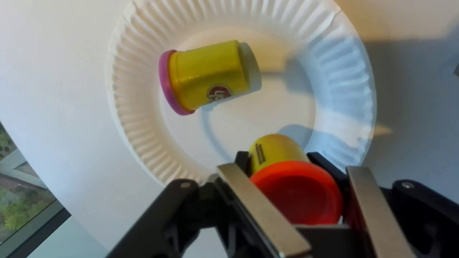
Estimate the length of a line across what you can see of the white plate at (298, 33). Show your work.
True size ≈ 21.6 cm
Opposite edges: (107, 91), (375, 91)
Size in pixels = 375 - 107 = 268 px
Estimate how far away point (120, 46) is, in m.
0.215
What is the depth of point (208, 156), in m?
0.261
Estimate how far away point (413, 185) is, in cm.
12.2
